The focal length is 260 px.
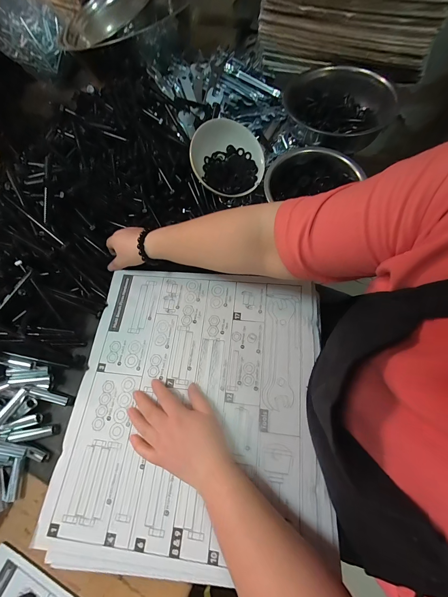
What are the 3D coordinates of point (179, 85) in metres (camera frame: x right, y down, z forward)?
(-0.098, -0.466, 0.578)

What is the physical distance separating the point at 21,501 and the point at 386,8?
1076 millimetres

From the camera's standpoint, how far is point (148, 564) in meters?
0.30

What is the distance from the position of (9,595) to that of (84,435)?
199 mm

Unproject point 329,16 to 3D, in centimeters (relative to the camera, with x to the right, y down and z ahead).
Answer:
(23.8, -63.5, 59.4)

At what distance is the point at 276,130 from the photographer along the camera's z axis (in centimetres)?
61.5

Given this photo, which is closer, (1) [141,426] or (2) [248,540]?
(2) [248,540]

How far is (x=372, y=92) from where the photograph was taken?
1.884 ft

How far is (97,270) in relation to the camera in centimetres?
45.7

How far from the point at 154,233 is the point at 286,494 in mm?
386

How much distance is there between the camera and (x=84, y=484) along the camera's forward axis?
1.113 ft

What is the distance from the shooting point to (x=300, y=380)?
0.37 metres

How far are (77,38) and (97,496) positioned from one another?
38.56 inches

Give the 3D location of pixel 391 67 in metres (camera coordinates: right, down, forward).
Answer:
(0.385, -0.532, 0.607)

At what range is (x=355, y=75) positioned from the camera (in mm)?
571

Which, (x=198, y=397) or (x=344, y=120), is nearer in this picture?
(x=198, y=397)

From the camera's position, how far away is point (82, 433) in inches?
14.26

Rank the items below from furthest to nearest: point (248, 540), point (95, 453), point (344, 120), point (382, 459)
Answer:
point (344, 120) → point (95, 453) → point (248, 540) → point (382, 459)

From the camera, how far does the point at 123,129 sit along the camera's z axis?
464 mm

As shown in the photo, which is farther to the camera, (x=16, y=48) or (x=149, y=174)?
(x=16, y=48)

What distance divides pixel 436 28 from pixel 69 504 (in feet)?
3.42

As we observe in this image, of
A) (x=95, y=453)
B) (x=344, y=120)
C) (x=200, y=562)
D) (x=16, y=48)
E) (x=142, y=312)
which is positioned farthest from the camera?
(x=16, y=48)

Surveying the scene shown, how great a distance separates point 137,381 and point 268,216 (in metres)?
0.29
